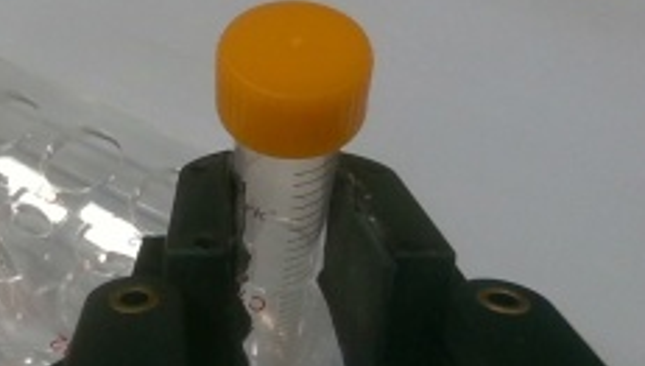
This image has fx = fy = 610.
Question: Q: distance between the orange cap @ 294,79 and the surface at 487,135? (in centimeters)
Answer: ~18.6 centimeters

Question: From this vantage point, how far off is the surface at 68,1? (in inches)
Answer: ~10.3 inches

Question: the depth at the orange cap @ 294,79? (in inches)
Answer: ~2.5 inches

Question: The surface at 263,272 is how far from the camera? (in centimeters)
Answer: ~9.5 centimeters

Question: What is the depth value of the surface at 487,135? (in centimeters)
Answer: ~23.8 centimeters

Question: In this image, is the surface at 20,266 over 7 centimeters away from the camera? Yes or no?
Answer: yes

